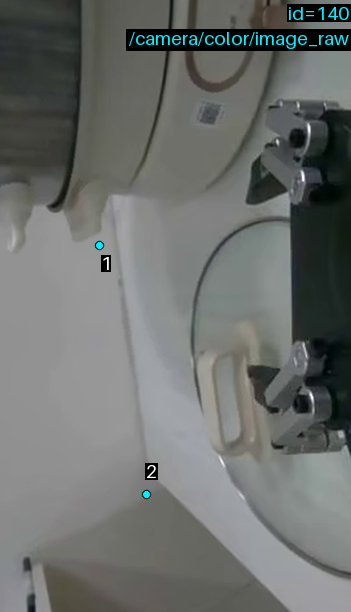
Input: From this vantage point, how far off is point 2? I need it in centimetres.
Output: Close to 69.3 centimeters.
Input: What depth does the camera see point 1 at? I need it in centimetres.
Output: Looks like 66.1 centimeters.
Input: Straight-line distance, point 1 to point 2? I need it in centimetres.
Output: I get 43.6 centimeters.
